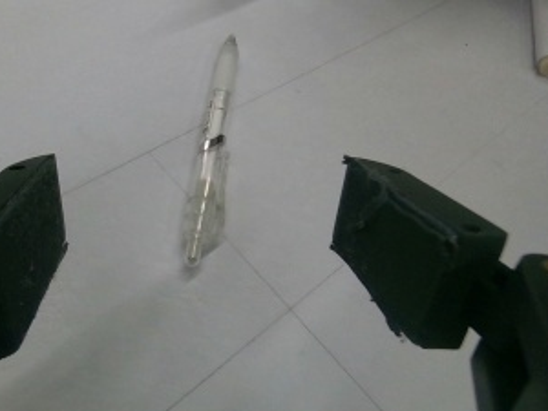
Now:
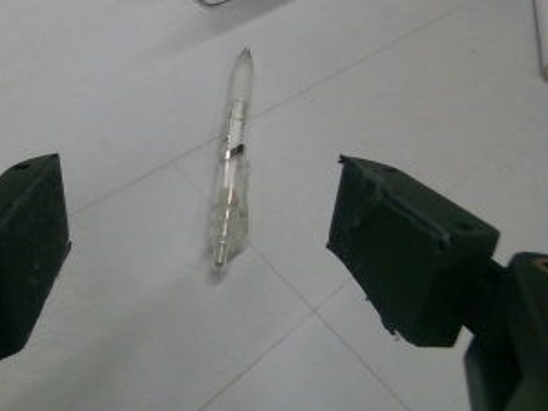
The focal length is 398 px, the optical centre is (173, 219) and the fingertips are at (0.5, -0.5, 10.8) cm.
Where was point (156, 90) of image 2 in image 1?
[136, 77]
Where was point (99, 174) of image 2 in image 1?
[73, 163]
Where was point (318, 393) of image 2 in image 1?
[290, 394]
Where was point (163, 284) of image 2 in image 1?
[133, 278]
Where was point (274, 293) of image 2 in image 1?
[249, 290]
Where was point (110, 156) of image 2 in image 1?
[85, 144]
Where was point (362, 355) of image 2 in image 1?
[337, 355]
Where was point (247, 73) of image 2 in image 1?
[231, 61]
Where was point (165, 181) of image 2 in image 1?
[140, 172]
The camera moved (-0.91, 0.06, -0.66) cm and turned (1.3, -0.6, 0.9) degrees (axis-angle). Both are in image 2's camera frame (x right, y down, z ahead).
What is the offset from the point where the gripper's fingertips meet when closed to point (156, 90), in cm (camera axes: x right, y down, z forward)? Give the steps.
Same point in image 1: (136, 77)
Lens distortion: small
With the camera's turn undone = (136, 77) rotated by (-1.3, 0.6, -0.9) degrees = (138, 88)
Disparity in x = 138 - 156 = -18 px
Pixels from centre = 138 - 173 = -35 px
Depth = (focal length * move right - pixels from centre * move ahead) / disparity = (398 * (-0.91) - (-35) * (-0.66)) / (-18) = (-362.18 - 23.1) / (-18) = -385.28 / (-18) = 21.4 cm
Right of the camera = (x - centre x) * depth / focal length = (156 - 173) * 21.4 / 398 = -0.9 cm
Down from the camera = (y - centre y) * depth / focal length = (90 - 219) * 21.4 / 398 = -6.9 cm
From the fingertips = (right, down, depth) - fingertips = (-0.9, -6.9, 21.4) - (0.5, -0.5, 10.8) = (-1.4, -6.4, 10.6) cm
Between the fingers? no
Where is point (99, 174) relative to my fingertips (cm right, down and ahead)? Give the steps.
Same point in image 1: (73, 163)
Lens distortion: small
With the camera's turn undone = (73, 163) rotated by (-1.3, 0.6, -0.9) degrees = (77, 174)
Disparity in x = 77 - 99 = -22 px
Pixels from centre = 77 - 173 = -96 px
Depth = (focal length * move right - pixels from centre * move ahead) / disparity = (398 * (-0.91) - (-96) * (-0.66)) / (-22) = (-362.18 - 63.36) / (-22) = -425.54 / (-22) = 19.3 cm
Right of the camera = (x - centre x) * depth / focal length = (99 - 173) * 19.3 / 398 = -3.6 cm
Down from the camera = (y - centre y) * depth / focal length = (174 - 219) * 19.3 / 398 = -2.2 cm
From the fingertips = (right, down, depth) - fingertips = (-3.6, -2.2, 19.3) - (0.5, -0.5, 10.8) = (-4.1, -1.7, 8.5) cm
Between the fingers? no
